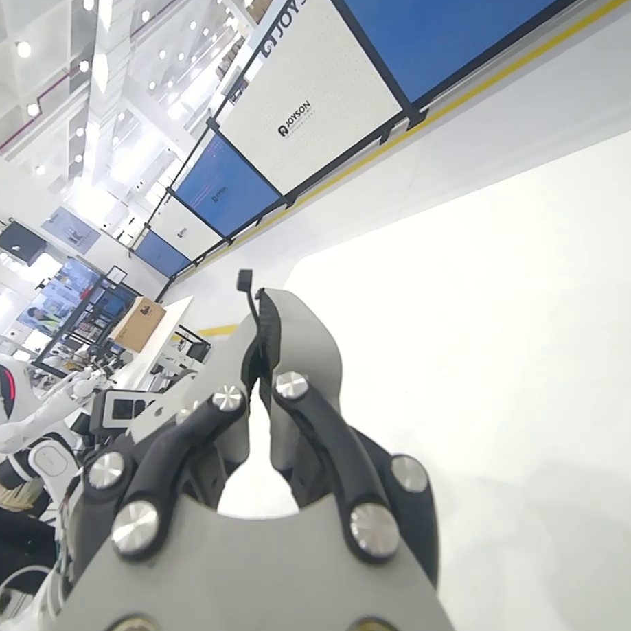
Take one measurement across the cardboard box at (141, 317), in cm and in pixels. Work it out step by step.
True size ~ 31.0 cm
Edges: (122, 347), (152, 301)
Apparent size = sqrt((152 - 122)**2 + (347 - 301)**2) = 55 px
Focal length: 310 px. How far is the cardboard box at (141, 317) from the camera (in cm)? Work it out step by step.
Depth = focal length * true size / apparent size = 310 * 31.0 / 55 = 174.7 cm
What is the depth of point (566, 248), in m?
0.295
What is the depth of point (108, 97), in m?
4.438
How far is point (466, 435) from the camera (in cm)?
27.1
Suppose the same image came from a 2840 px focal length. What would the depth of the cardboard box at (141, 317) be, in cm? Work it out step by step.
Depth = focal length * true size / apparent size = 2840 * 31.0 / 55 = 1600.7 cm
